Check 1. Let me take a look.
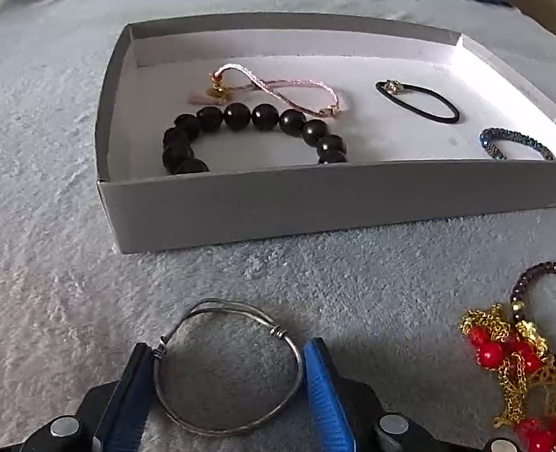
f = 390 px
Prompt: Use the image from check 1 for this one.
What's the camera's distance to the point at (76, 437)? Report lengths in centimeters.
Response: 6.4

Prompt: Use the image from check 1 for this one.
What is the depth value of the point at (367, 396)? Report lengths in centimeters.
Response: 8.8

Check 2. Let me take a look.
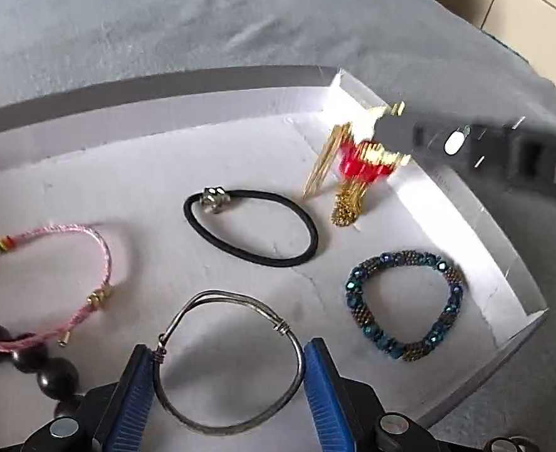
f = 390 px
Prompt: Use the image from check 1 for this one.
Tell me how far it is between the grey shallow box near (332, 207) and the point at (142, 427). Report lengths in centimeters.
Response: 9.8

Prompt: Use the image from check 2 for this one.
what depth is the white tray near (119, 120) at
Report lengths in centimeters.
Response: 18.4

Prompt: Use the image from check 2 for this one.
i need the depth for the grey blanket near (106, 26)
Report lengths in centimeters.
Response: 31.1

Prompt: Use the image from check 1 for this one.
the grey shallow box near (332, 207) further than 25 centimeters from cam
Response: No

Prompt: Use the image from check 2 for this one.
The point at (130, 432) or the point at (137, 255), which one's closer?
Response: point at (130, 432)

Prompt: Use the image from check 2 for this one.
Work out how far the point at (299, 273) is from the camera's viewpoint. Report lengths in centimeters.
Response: 16.3

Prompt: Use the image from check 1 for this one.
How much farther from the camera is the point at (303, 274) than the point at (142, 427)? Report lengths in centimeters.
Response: 5.4

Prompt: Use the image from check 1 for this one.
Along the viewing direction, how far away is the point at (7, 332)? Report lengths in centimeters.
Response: 10.7

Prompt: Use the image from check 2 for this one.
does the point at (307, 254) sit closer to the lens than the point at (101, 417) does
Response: No

